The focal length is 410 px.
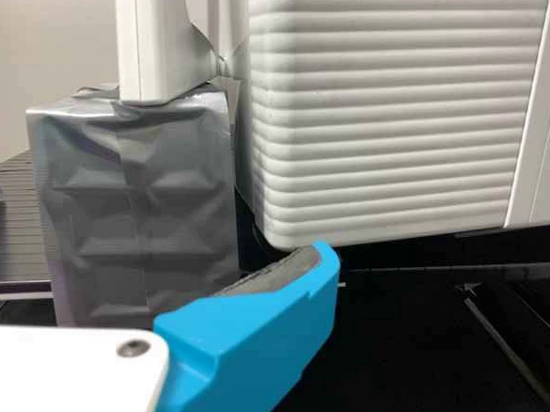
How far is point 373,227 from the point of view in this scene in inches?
8.07

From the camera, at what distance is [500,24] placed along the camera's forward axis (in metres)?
0.18

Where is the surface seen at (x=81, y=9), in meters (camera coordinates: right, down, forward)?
(-0.311, -0.316, 0.656)

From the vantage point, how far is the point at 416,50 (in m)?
0.18

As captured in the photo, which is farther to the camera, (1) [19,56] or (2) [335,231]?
(1) [19,56]

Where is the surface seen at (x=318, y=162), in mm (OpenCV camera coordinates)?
(20, -20, 190)

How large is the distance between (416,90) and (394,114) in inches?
0.52

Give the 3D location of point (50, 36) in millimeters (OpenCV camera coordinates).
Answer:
(-366, -277, 664)

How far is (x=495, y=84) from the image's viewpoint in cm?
18.7

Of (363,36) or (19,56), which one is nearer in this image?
(363,36)

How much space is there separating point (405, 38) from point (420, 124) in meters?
0.04

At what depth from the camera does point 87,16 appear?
2.165 feet

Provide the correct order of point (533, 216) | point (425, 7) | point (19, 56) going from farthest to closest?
1. point (19, 56)
2. point (533, 216)
3. point (425, 7)

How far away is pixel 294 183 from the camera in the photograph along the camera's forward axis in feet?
0.64

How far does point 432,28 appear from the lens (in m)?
0.17

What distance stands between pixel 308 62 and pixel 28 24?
0.67 m

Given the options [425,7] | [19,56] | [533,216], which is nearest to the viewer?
[425,7]

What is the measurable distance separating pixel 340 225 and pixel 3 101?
27.97 inches

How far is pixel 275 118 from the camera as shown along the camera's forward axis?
182 mm

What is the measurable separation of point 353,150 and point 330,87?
0.03 meters

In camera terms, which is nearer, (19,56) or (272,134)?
(272,134)

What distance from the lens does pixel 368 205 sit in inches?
7.89
